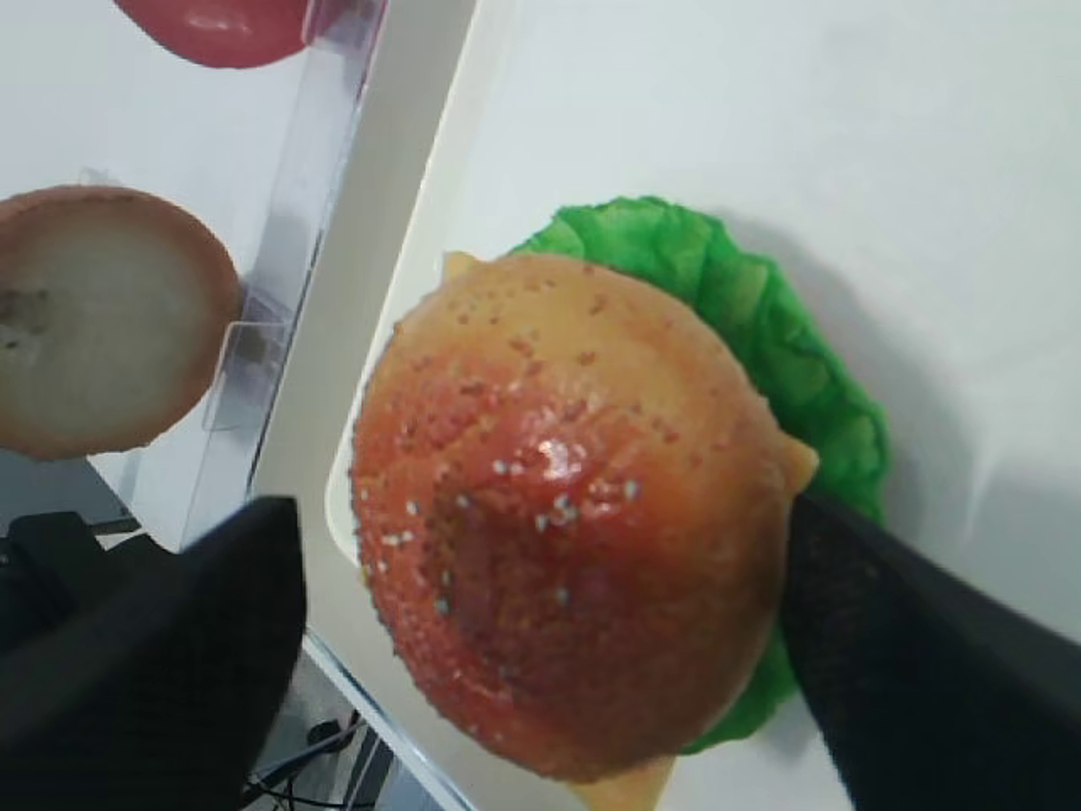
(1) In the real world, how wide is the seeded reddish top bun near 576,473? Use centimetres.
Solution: 7.9 cm
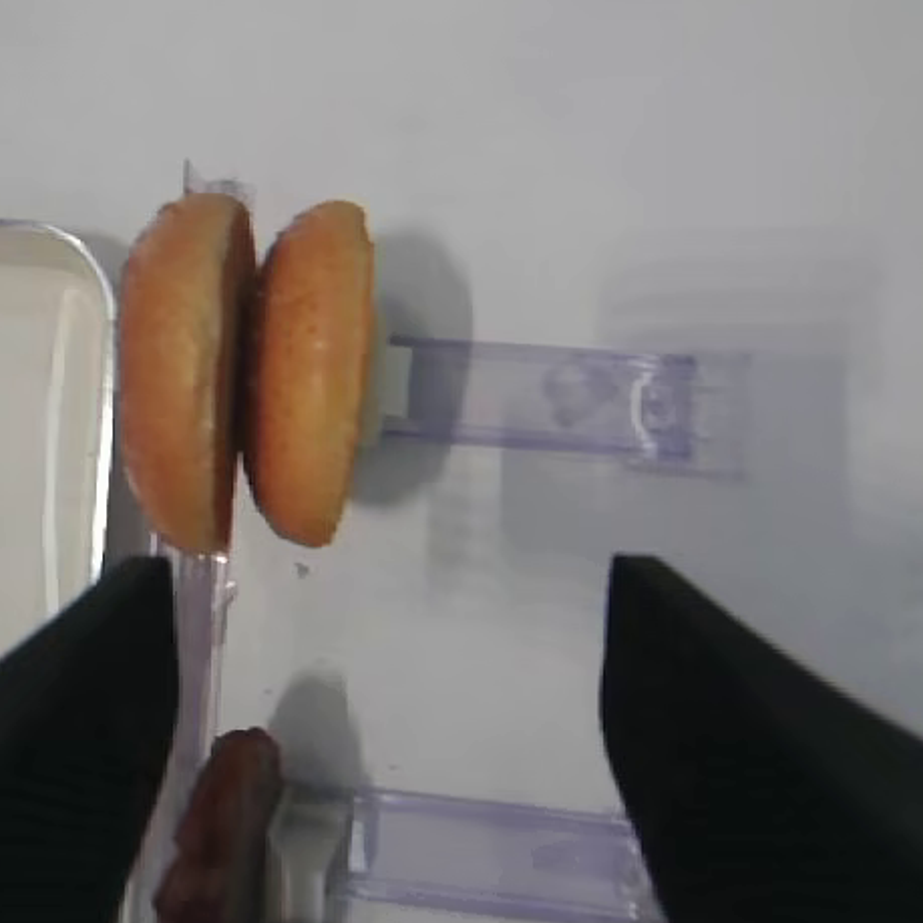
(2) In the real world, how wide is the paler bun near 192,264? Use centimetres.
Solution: 2.6 cm
